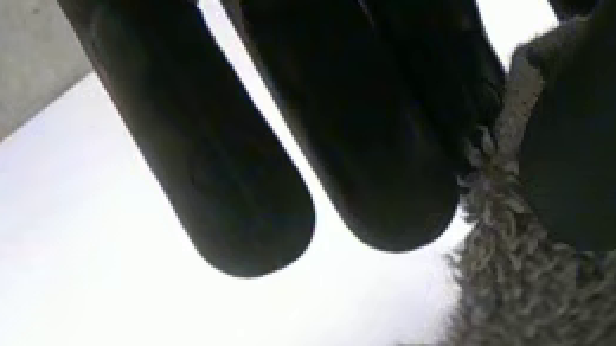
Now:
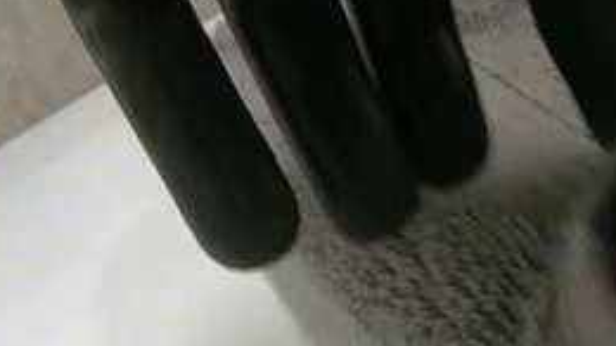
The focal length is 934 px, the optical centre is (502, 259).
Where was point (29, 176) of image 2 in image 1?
out of view
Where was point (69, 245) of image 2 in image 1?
out of view
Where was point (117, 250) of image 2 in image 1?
out of view
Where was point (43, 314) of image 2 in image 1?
out of view
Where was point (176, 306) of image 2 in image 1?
out of view
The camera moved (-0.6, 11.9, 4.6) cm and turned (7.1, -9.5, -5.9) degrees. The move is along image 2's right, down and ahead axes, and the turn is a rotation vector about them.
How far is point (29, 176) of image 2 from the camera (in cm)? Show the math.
Match in image 1: out of view, so can't triangulate
Estimated depth ≈ 53.6 cm
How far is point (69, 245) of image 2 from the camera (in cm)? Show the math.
Match in image 1: out of view, so can't triangulate
Estimated depth ≈ 46.1 cm
